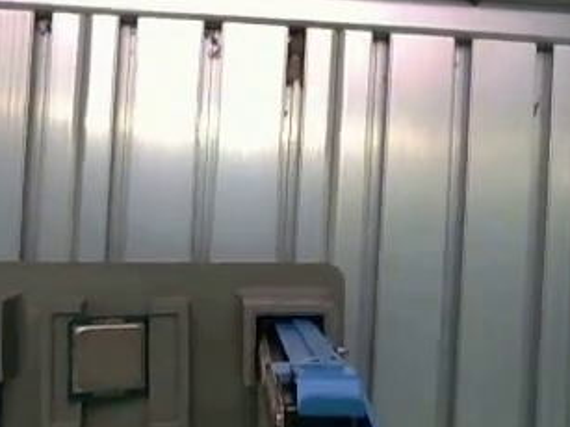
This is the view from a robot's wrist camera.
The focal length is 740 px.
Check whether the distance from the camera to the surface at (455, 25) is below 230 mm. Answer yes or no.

No

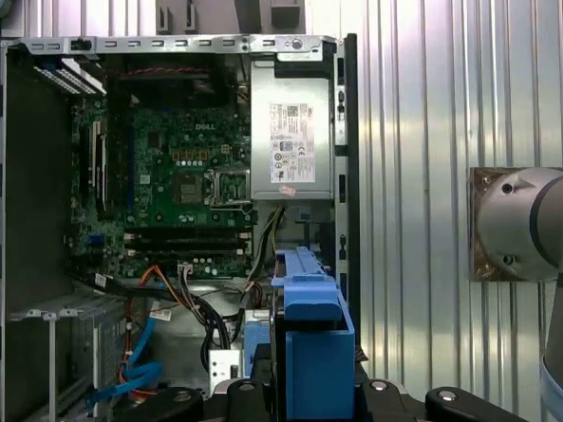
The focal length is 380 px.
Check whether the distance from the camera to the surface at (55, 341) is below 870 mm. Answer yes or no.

Yes

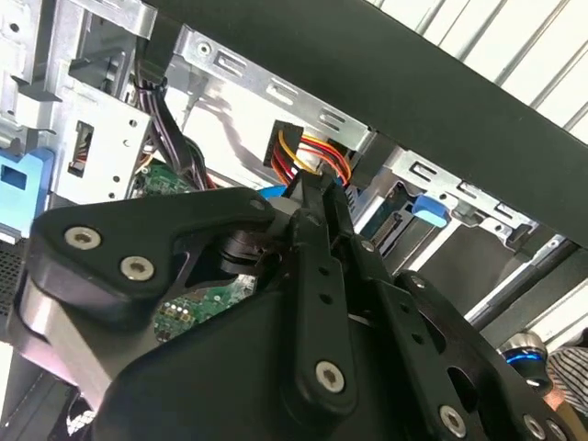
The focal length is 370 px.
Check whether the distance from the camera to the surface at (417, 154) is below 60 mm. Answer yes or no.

No

